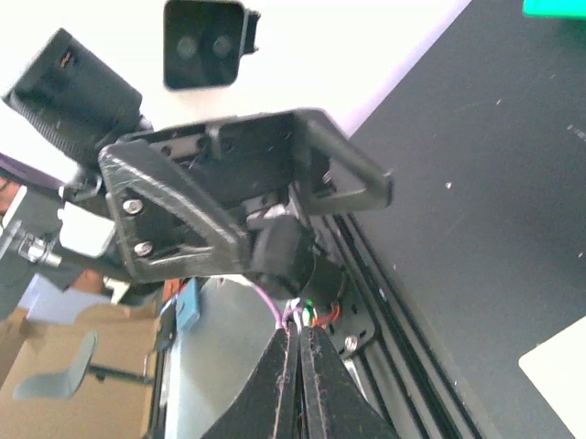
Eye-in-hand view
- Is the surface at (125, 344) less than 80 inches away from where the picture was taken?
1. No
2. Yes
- 1
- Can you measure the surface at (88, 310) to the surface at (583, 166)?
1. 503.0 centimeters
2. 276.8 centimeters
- 2
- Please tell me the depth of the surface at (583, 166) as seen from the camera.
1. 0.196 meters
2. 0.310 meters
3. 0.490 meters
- 2
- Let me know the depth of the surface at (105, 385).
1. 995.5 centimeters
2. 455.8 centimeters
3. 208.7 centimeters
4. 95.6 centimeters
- 3
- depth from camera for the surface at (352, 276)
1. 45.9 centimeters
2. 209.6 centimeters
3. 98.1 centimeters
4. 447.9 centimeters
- 1
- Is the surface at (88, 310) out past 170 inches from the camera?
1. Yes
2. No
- 2
